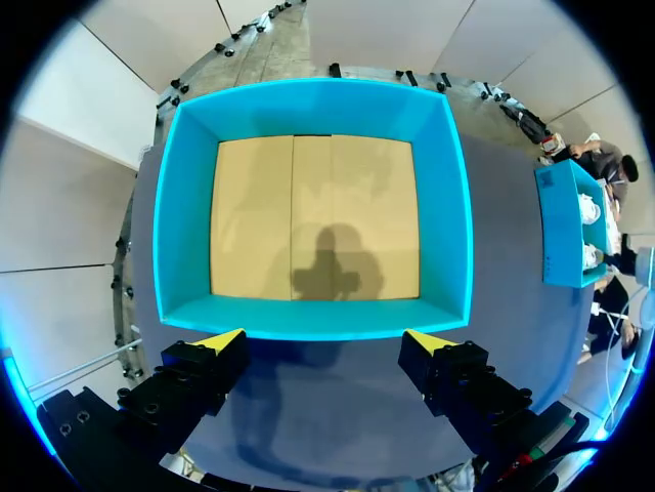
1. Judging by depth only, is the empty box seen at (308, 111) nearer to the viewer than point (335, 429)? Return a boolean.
True
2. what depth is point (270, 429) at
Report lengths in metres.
0.341 m
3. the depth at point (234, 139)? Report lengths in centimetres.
33.5 cm
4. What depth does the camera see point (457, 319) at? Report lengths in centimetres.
21.2 cm
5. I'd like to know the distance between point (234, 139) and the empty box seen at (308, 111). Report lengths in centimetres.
15.6 cm
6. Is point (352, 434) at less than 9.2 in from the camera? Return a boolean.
False
